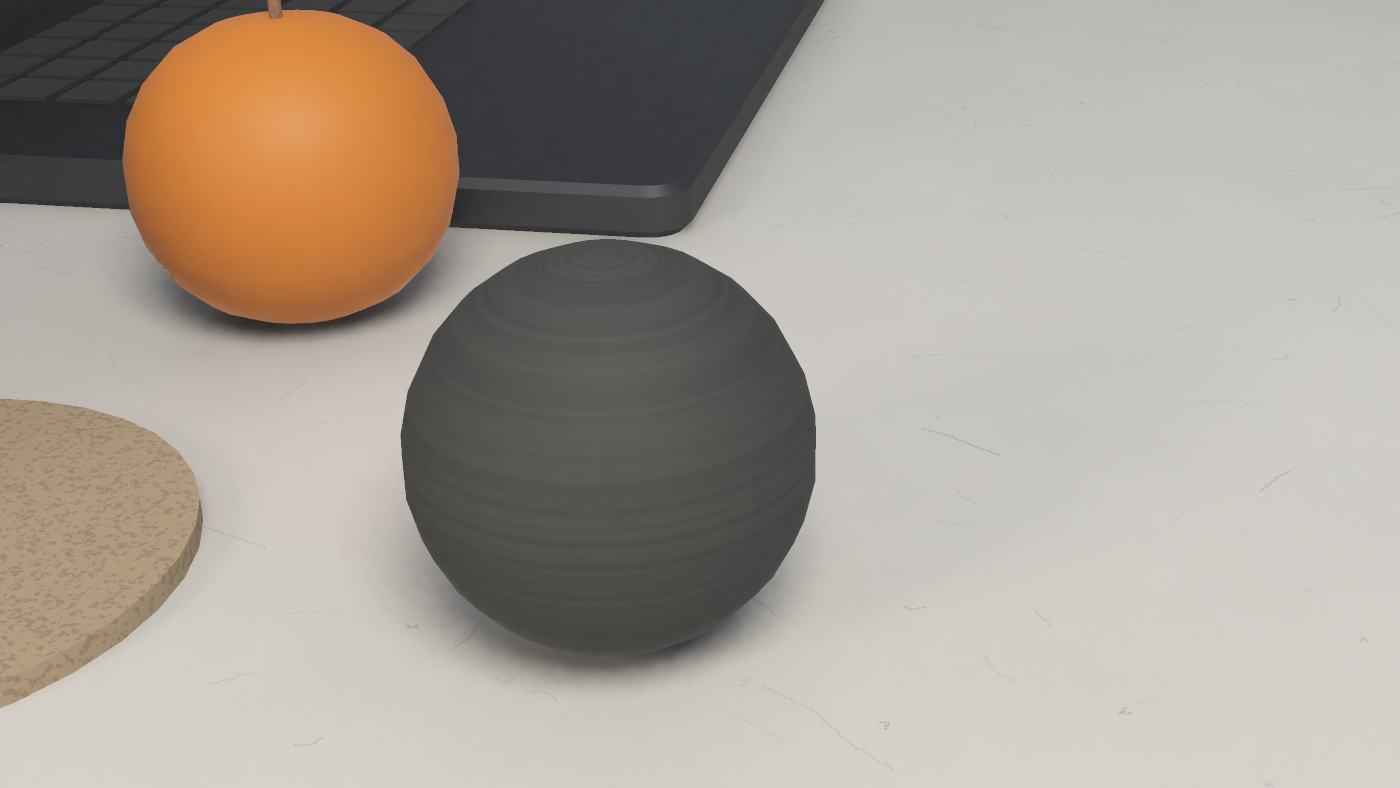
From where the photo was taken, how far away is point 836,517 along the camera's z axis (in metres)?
0.294

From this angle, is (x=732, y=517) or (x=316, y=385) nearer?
(x=732, y=517)

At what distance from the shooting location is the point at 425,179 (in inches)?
13.77

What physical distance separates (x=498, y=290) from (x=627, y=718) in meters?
0.059

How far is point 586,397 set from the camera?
22.8 cm

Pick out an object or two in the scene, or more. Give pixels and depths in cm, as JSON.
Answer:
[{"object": "ball", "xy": [609, 447], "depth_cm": 22.7}]

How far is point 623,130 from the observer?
439 mm

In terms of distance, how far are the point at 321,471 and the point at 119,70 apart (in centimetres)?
22.4

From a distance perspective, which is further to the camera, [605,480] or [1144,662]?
[1144,662]

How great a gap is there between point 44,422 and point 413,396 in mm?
108

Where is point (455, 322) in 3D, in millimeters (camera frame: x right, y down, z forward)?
(-32, -9, 243)

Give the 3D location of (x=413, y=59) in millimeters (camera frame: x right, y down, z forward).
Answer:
(-55, -65, 360)

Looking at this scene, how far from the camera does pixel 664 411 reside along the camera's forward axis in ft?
0.750

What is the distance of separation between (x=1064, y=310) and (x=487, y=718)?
6.57 inches

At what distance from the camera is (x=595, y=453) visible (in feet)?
0.746

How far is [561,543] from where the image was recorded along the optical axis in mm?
230

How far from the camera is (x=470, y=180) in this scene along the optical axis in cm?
41.0

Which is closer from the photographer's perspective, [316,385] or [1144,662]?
[1144,662]
